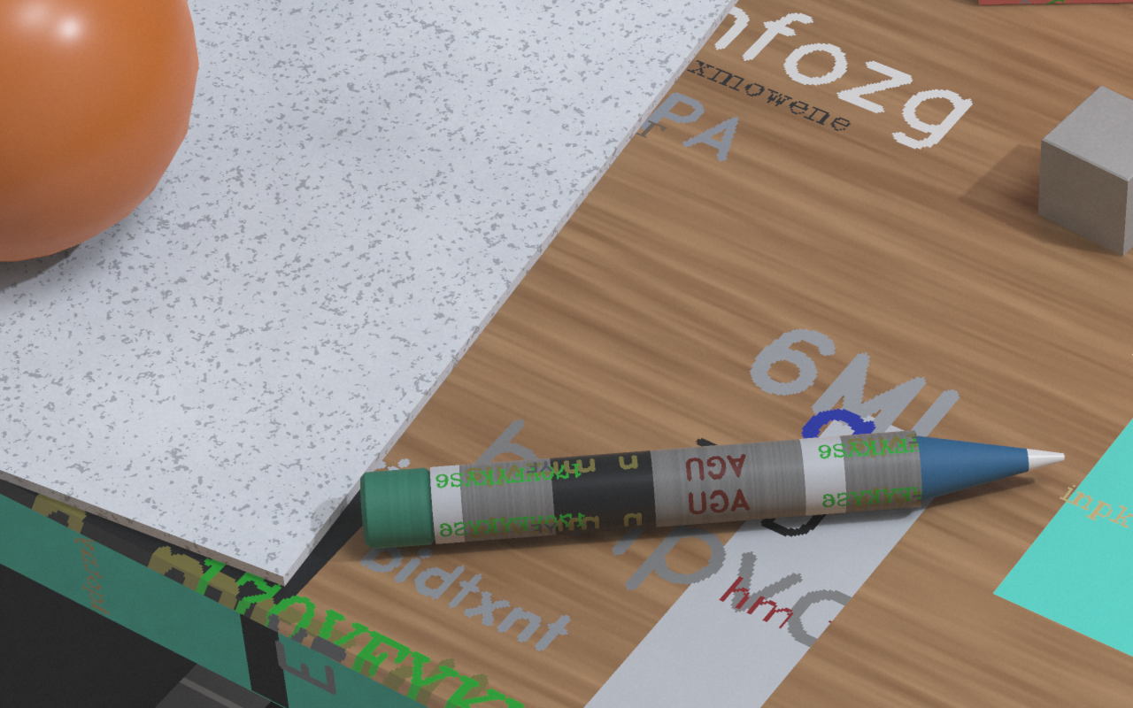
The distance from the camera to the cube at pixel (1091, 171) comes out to 83.7 cm.
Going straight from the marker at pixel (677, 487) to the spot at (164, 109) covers 13.5 cm.
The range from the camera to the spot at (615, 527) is 79.1 cm.
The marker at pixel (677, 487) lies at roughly 78.7 cm from the camera.
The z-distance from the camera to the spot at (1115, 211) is 83.9 cm.
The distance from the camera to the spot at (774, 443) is 79.2 cm.
